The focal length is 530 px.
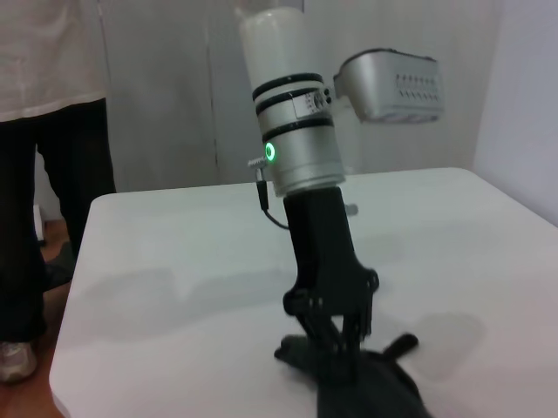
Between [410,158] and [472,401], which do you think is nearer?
[472,401]

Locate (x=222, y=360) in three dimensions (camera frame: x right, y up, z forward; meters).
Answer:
(-0.052, -0.127, 0.446)

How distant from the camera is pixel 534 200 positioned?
726 mm

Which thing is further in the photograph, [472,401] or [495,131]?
[495,131]

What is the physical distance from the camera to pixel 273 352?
1.497 ft

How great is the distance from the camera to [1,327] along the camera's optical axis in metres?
1.30

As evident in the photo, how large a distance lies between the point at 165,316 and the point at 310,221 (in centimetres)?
20.4

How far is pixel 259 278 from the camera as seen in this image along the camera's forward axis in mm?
559

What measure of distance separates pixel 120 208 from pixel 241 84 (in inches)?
45.82

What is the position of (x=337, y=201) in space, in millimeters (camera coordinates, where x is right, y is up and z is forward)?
(38, 6, 379)

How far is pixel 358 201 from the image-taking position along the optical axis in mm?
727

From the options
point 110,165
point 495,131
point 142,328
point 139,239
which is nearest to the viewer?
point 142,328

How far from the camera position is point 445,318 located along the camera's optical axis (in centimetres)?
50.4

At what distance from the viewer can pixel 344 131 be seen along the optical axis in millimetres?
1583

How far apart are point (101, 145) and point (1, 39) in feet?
1.34

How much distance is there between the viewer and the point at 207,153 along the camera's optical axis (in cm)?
189.9

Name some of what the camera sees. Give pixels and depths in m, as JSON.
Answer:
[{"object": "rag", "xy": [366, 387], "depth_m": 0.352}]

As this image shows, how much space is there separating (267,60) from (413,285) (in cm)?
29.6
